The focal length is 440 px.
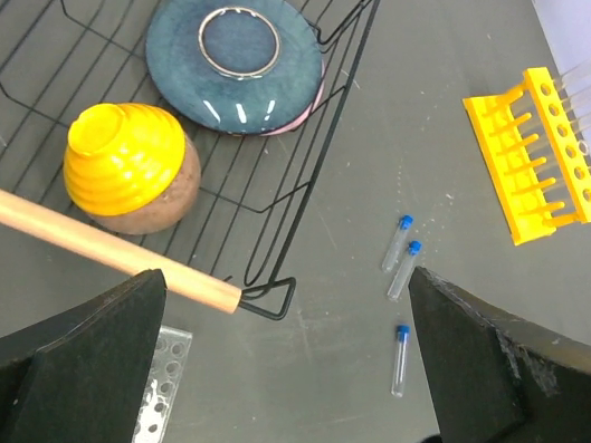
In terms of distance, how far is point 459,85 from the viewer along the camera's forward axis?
69.4 centimetres

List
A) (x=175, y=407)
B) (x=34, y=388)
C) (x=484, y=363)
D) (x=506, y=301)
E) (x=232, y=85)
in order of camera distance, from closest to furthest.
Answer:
(x=34, y=388) < (x=484, y=363) < (x=175, y=407) < (x=232, y=85) < (x=506, y=301)

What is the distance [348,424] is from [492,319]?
17.62 inches

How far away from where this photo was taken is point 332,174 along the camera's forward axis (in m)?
0.570

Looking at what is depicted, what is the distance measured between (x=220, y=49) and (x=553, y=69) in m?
0.629

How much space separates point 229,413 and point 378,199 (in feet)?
1.052

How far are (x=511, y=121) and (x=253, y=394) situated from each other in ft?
1.815

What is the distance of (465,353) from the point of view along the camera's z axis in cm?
10.4

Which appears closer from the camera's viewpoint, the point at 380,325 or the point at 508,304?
the point at 380,325

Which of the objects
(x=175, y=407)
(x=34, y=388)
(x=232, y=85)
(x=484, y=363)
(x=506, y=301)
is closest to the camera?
(x=34, y=388)

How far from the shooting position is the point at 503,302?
615mm

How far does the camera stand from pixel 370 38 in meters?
0.655

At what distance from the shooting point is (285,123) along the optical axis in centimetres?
51.1

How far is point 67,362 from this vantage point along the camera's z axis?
0.084 meters

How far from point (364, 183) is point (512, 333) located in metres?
0.503

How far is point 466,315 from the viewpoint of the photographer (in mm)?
102

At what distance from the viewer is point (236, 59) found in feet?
1.605

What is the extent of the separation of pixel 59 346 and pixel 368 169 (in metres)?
0.538

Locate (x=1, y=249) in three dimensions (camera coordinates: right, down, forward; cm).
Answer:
(-28.8, 2.7, 41.6)

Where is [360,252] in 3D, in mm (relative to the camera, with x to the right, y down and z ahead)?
(82, 40, 555)

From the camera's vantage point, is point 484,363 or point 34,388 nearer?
point 34,388

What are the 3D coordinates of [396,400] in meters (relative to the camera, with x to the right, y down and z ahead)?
(0.120, 0.213, 0.521)

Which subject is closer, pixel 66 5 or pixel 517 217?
pixel 66 5
